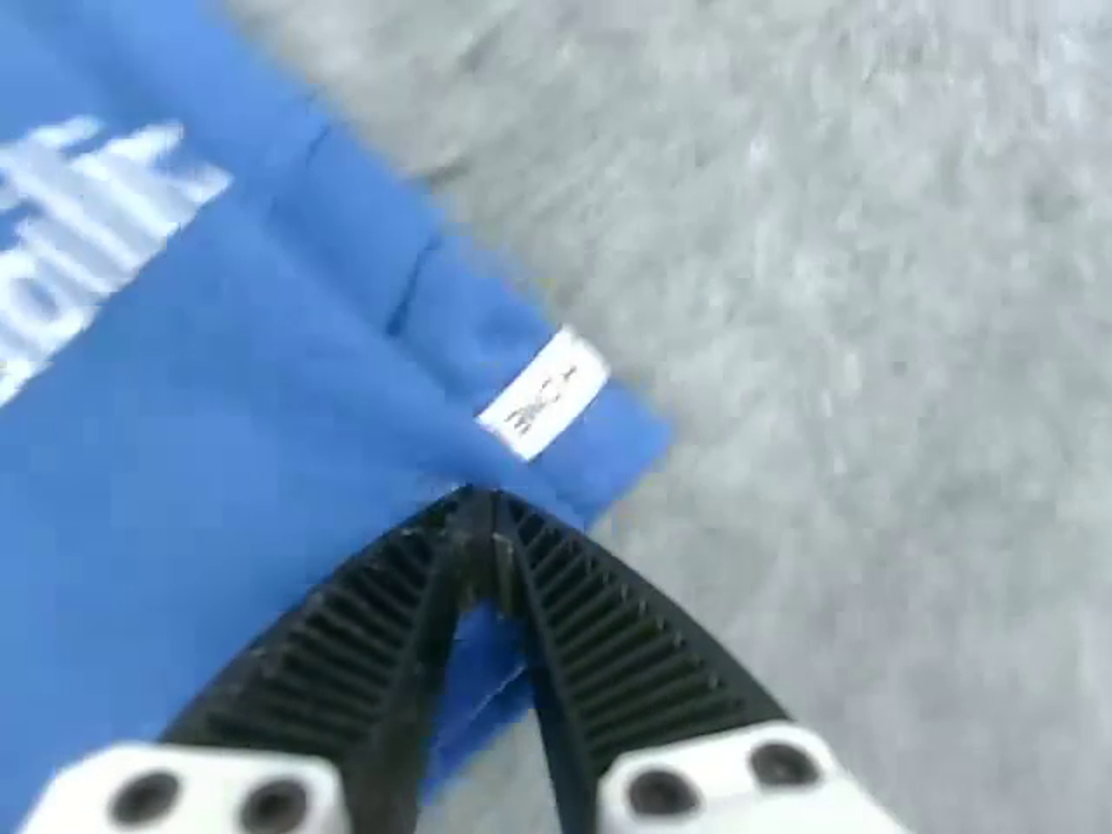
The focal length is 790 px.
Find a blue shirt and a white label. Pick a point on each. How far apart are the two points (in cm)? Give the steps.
Blue shirt: at (209, 435), depth ~ 12.0 cm
White label: at (542, 395), depth ~ 12.3 cm
Gap in the image plane ~ 5.1 cm
Depth gap = 12.3 - 12.0 = 0.3 cm
Distance = sqrt(gap in the image plane**2 + depth gap**2) = sqrt(5.1**2 + 0.3**2) = 5.1 cm
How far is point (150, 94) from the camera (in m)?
0.11
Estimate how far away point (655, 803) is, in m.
0.07
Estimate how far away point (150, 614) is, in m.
0.12
